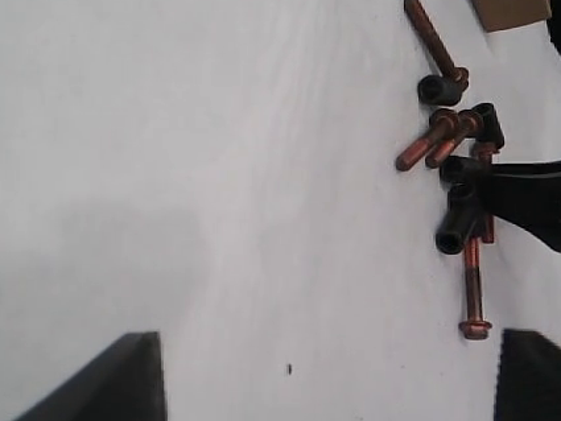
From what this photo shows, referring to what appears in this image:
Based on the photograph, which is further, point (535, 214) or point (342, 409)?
point (535, 214)

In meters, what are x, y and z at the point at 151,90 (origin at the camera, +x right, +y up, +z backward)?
(-0.040, 0.037, -0.204)

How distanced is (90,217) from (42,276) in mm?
21

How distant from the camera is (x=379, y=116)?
33.2cm

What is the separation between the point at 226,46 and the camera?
0.774 feet

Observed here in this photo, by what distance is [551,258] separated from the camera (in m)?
0.60

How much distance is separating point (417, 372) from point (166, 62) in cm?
21.4

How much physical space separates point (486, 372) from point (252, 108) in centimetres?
27.3

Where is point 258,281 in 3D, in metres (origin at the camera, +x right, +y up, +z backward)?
(-0.008, -0.026, -0.237)

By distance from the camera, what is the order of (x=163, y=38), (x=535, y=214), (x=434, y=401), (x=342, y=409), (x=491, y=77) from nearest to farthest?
(x=163, y=38)
(x=342, y=409)
(x=434, y=401)
(x=535, y=214)
(x=491, y=77)

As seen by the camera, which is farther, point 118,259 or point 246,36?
point 246,36

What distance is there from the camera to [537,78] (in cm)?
62.6

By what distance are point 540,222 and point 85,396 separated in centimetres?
35.4

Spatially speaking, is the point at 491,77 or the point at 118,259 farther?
the point at 491,77

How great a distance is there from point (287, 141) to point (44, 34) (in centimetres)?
10.8

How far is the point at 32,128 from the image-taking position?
16.9 centimetres

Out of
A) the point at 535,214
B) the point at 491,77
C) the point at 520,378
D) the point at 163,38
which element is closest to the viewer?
the point at 520,378

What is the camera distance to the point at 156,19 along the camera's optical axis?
20.9 cm

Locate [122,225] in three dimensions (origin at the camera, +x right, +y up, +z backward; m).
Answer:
(-0.045, -0.004, -0.189)

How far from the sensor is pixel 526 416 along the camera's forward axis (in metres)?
0.10

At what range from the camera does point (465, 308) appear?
1.335ft

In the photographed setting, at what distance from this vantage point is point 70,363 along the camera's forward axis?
0.561 ft

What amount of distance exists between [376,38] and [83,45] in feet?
0.62
